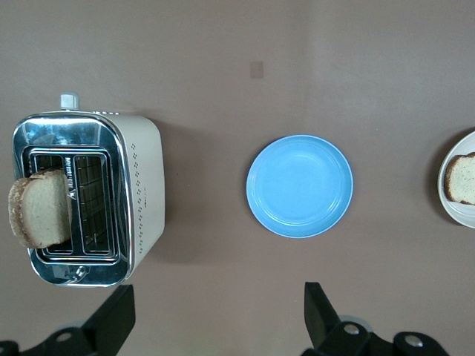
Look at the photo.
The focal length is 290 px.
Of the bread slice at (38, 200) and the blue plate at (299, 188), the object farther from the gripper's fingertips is the blue plate.
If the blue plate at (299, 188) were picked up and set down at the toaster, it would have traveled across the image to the left.
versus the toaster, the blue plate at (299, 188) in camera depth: farther
